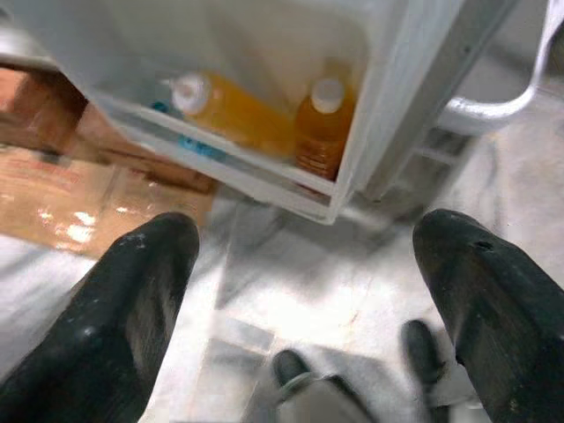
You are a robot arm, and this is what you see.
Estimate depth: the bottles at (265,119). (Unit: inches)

It's roughly 15.6 inches from the lens.

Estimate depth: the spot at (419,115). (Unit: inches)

It's roughly 13.9 inches from the lens.

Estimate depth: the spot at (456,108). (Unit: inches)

It's roughly 16.0 inches from the lens.

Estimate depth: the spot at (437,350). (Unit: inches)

It's roughly 26.0 inches from the lens.

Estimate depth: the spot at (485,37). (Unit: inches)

It's roughly 9.7 inches from the lens.

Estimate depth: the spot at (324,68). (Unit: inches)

It's roughly 13.4 inches from the lens.

